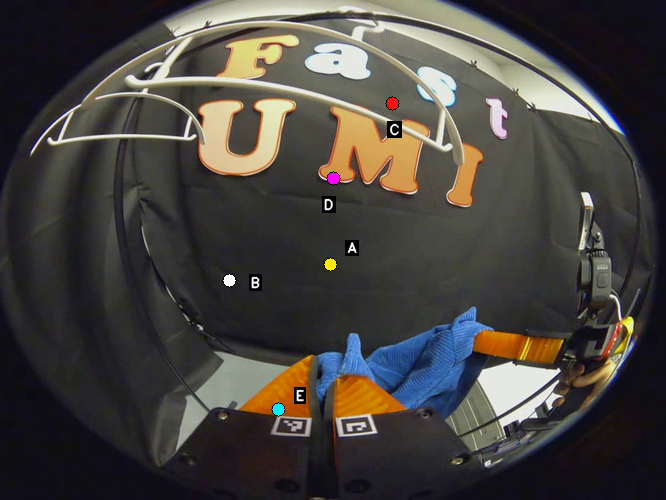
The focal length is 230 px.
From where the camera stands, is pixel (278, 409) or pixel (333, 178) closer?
pixel (278, 409)
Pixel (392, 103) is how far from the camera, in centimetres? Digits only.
56.3
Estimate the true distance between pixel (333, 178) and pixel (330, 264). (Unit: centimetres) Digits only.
36.4
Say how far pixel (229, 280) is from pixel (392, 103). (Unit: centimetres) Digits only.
98.4
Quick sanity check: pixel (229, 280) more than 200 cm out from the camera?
no
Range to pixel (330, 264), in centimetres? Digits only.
84.6
